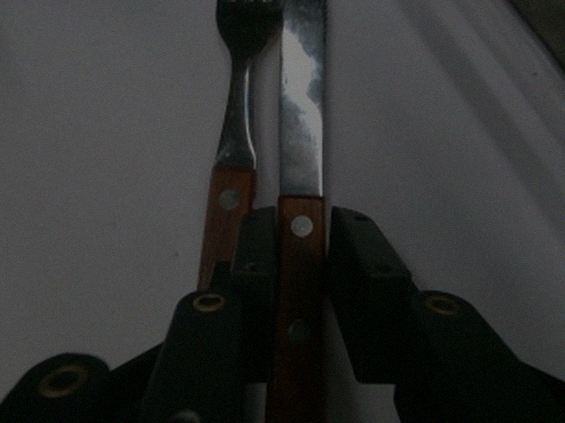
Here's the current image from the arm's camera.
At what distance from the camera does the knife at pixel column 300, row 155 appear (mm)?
102 mm
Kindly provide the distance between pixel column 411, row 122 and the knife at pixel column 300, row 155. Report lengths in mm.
44 mm
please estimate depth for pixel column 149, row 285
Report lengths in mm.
113 mm
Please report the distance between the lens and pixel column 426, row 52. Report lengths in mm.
132 mm
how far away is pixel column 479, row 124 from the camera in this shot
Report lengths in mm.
125 mm
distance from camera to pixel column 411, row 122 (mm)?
126 mm
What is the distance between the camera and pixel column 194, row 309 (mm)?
66 mm
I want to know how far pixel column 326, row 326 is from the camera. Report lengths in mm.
94 mm
